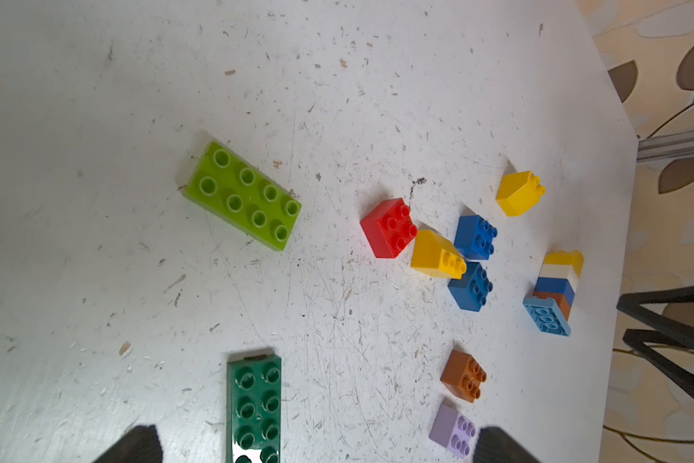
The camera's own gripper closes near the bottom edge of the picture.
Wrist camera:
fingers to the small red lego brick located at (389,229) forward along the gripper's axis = 16 cm
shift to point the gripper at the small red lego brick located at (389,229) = right: 5 cm / up: 0 cm
